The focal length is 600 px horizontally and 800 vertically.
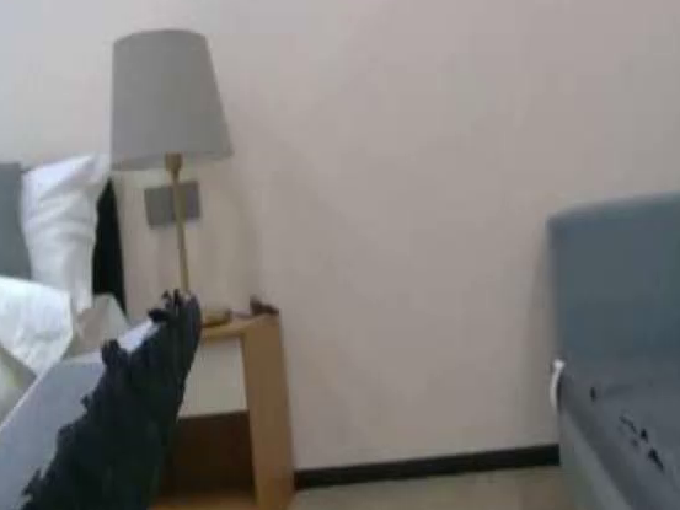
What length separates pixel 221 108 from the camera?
1746 millimetres

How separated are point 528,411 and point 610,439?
840mm

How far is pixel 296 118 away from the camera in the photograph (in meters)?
1.88

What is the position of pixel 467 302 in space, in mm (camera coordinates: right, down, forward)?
(391, 111, 1789)

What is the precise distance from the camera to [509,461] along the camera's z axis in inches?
69.69

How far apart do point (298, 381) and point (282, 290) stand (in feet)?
0.72

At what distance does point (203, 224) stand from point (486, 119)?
908 mm

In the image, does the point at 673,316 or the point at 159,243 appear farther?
the point at 159,243

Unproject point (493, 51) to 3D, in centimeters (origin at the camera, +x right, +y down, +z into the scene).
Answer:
(45.3, -44.5, 175.3)

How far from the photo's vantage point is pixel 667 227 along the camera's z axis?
1514 mm

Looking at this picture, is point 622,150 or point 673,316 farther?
point 622,150

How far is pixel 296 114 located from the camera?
1.88 meters

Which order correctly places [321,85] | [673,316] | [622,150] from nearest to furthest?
1. [673,316]
2. [622,150]
3. [321,85]

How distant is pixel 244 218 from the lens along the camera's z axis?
6.309ft

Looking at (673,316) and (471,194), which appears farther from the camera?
(471,194)

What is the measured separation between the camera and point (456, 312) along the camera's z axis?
1.79 meters

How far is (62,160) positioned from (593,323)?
1622mm

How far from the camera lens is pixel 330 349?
187.4 centimetres

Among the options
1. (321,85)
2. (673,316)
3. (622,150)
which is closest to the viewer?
(673,316)

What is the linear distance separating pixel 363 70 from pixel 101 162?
842mm

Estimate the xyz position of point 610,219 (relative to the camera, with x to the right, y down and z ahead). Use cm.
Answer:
(73.5, -7.3, 156.8)

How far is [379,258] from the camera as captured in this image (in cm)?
184.2

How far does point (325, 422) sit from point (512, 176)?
807 millimetres
